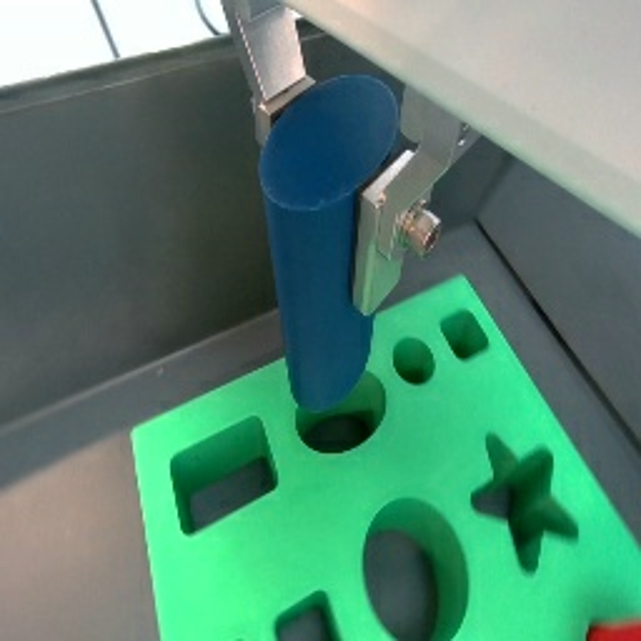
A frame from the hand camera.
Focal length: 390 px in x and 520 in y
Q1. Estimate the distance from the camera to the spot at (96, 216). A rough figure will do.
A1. 0.23 meters

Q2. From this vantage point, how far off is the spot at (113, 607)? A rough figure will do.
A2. 0.22 meters

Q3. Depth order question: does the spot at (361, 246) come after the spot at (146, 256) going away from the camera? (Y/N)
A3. N

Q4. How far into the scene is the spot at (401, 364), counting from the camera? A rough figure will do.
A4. 0.27 meters

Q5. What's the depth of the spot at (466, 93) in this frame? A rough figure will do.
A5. 0.07 meters

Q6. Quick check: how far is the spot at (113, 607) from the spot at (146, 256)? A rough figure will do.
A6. 0.16 meters

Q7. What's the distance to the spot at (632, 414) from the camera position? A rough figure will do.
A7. 0.28 meters

